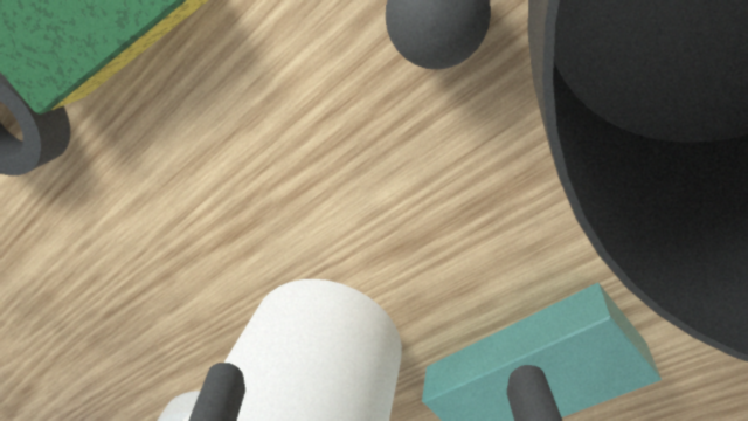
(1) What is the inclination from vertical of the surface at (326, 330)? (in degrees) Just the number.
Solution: 0
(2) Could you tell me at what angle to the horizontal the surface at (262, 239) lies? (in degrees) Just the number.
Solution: 0
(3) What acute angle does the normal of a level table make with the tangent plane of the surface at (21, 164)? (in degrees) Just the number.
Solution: 90
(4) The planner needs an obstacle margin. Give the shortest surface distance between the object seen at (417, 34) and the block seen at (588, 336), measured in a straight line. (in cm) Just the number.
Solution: 12.0
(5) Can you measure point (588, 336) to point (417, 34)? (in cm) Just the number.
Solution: 14.3
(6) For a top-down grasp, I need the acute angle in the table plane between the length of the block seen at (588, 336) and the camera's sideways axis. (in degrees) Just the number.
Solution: 42
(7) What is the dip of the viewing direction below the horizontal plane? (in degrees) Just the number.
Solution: 60
